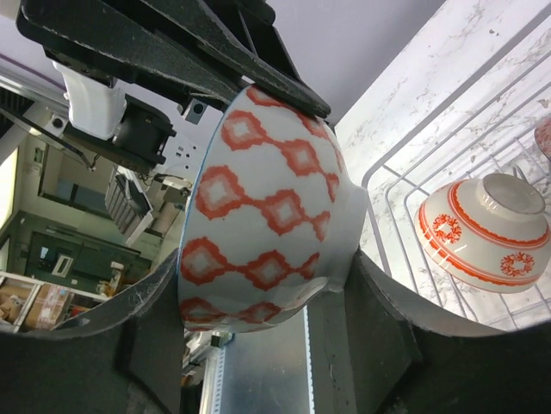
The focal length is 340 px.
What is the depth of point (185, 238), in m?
0.11
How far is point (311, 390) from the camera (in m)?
0.53
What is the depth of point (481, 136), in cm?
43.4
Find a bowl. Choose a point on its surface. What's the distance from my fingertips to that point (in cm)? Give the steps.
Where the fingertips would meet: pixel (269, 255), depth ≈ 14.9 cm
Bowl: pixel (483, 228), depth ≈ 26.2 cm
Ahead = object depth − fingertip depth = 26.2 − 14.9 = 11.3 cm
Right of the fingertips ≈ 16.6 cm
Down from the fingertips ≈ -0.4 cm
Total distance = √(ahead² + right² + down²) = √(11.3² + 16.6² + (-0.4)²) = 20.1 cm
